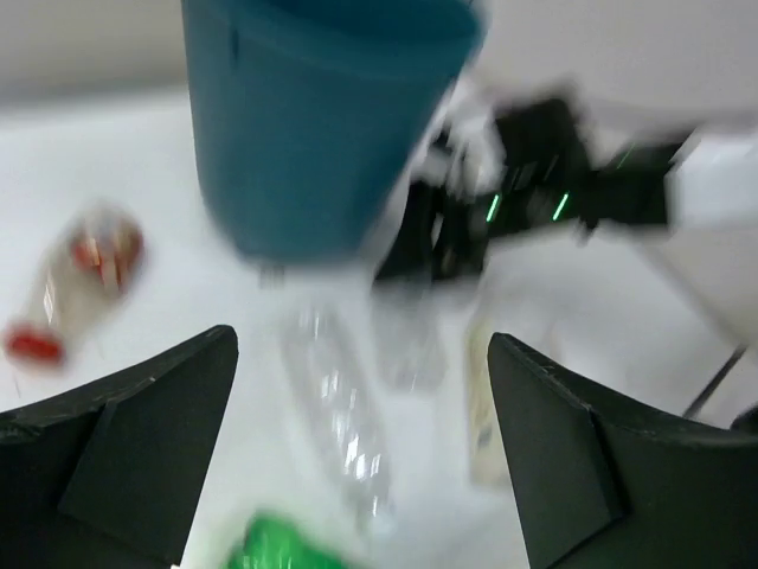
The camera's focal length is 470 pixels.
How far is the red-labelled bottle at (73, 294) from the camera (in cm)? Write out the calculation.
Actual span ≈ 15.4 cm
Edges: (32, 364), (123, 212)
Apparent span = √((123 − 32)² + (364 − 212)²) = 177 px
Distance from the camera = focal length × actual span ÷ apparent span = 470 × 15.4 ÷ 177 = 40.9 cm
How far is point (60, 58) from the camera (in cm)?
54.7
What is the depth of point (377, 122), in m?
0.341
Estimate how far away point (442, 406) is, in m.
0.479
